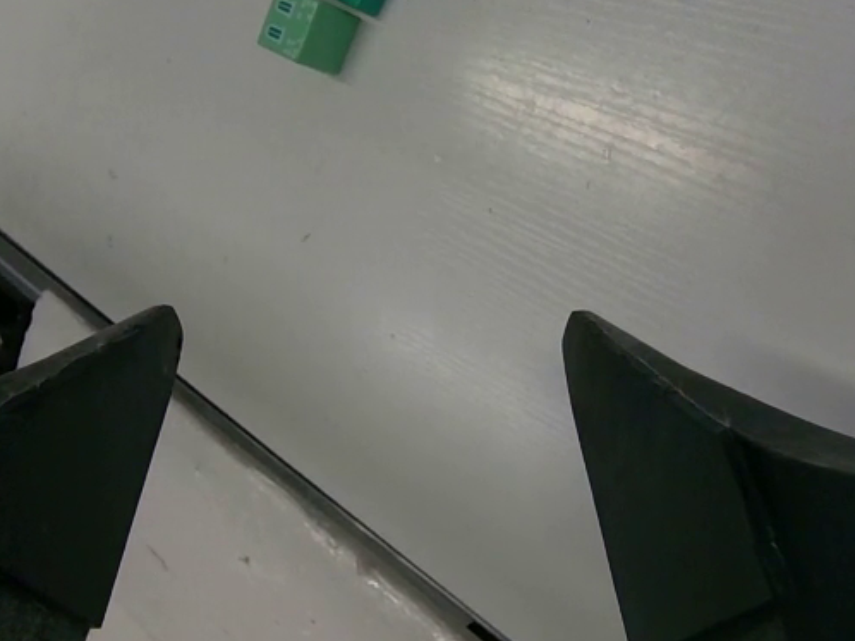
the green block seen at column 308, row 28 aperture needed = 0.028 metres
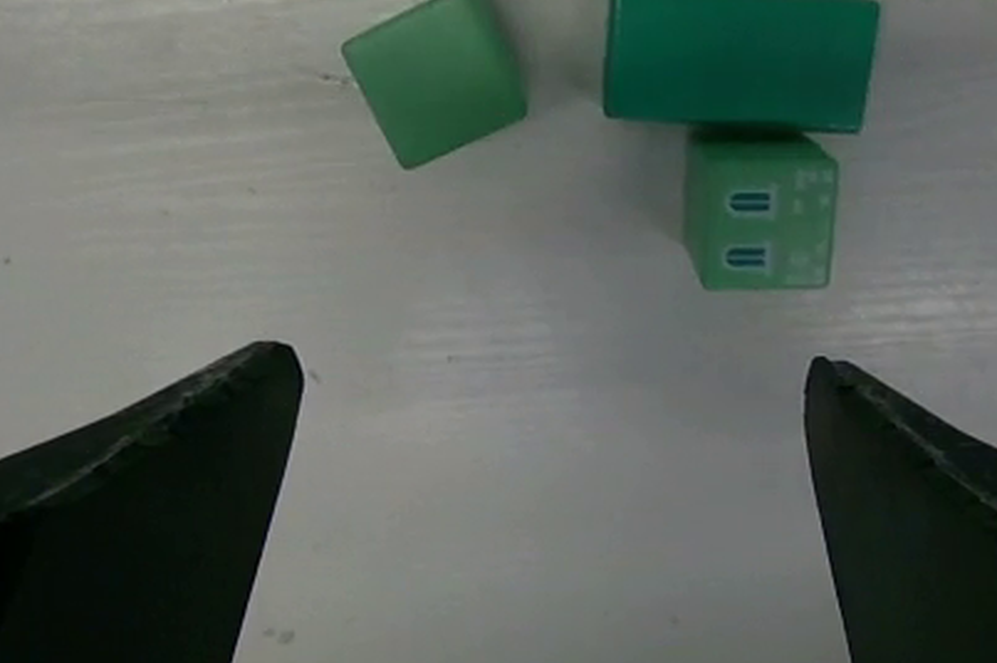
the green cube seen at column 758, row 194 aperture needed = 0.033 metres
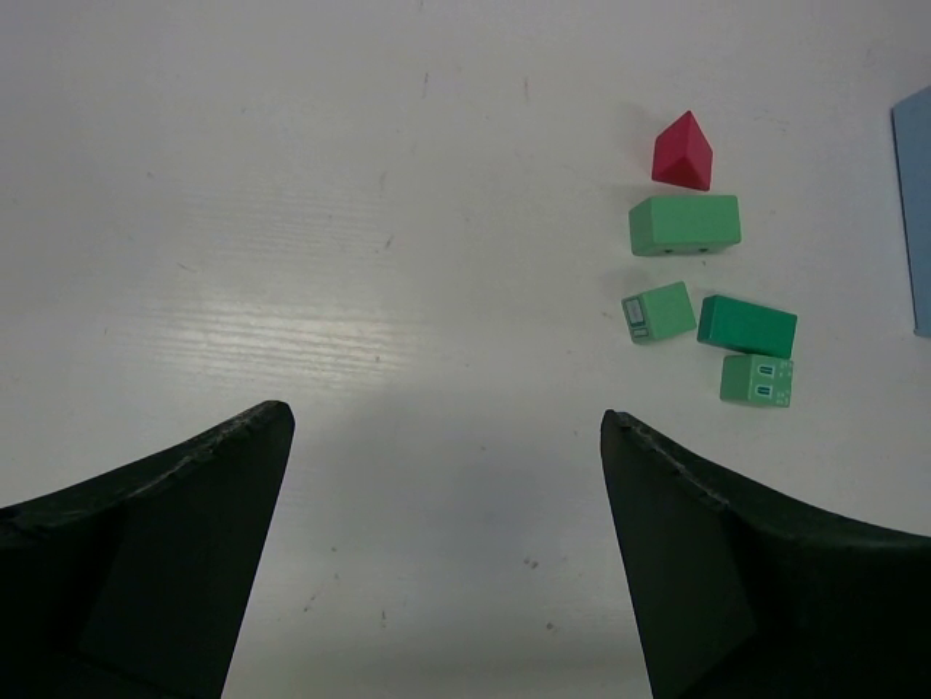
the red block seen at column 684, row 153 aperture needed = 0.036 metres
